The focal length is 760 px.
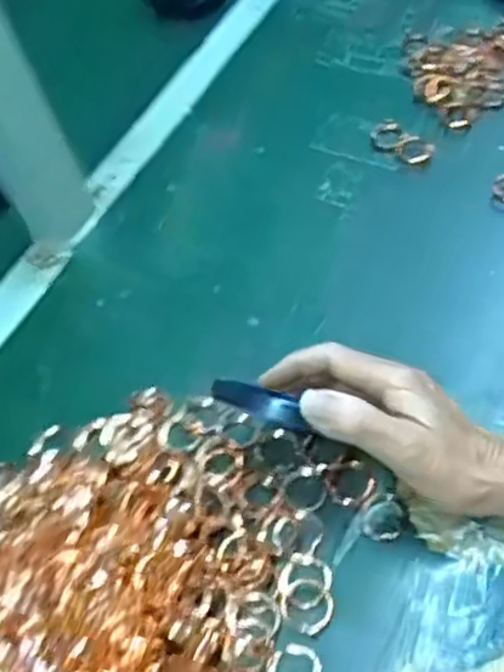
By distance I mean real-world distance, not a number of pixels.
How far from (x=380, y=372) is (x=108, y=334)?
23.2cm

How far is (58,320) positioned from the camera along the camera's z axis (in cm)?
56.1

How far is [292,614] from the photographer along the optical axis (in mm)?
417

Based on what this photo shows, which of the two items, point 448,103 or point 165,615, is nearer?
point 165,615

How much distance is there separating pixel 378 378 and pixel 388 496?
0.079m

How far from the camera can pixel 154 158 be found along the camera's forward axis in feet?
2.102

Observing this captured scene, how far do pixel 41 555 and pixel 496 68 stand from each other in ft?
1.693

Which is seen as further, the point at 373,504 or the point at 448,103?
the point at 448,103

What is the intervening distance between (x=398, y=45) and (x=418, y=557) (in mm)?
463

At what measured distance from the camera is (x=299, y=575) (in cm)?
42.9

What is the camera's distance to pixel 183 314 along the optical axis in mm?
562

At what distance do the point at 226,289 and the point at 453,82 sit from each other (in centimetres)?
26.8

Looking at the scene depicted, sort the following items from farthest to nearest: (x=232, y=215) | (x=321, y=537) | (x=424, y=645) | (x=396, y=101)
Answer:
(x=396, y=101), (x=232, y=215), (x=321, y=537), (x=424, y=645)

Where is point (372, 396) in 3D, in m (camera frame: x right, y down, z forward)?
(0.066, 0.033, 0.413)

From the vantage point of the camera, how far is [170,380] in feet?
1.851

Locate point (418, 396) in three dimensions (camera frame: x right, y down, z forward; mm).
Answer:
(89, 33, 401)

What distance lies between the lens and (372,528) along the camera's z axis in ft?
1.438

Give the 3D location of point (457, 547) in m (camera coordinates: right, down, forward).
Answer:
(0.117, 0.121, 0.425)

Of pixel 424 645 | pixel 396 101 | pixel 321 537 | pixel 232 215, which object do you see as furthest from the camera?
pixel 396 101

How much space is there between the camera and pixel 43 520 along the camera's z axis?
45.2 centimetres

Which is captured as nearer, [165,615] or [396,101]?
[165,615]

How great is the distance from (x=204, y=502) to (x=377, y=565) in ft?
0.348

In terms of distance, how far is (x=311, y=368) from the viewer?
0.430m
